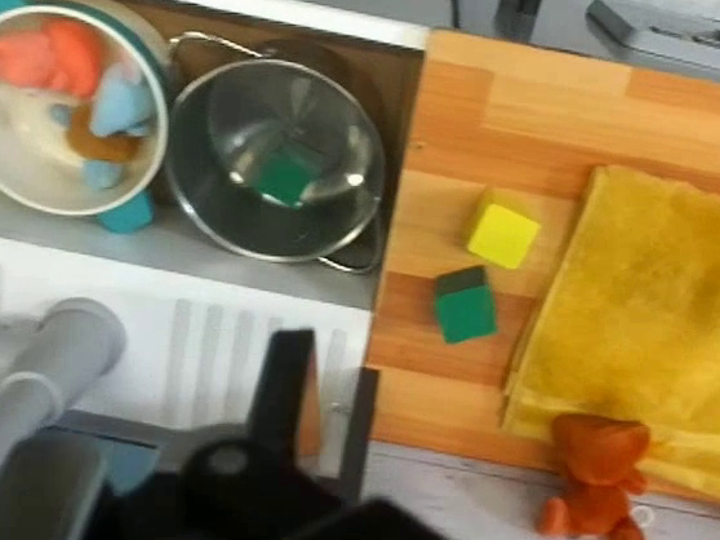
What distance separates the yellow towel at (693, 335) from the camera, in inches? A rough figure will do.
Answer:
approx. 21 inches
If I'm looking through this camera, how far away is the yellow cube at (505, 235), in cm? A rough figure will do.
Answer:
approx. 50 centimeters
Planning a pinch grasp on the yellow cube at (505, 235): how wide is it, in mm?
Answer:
approx. 33 millimeters
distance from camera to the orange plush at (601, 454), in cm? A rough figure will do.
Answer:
approx. 52 centimeters
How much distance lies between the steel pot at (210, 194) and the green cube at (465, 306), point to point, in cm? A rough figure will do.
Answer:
approx. 17 centimeters
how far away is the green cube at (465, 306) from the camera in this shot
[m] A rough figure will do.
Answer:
approx. 0.53 meters
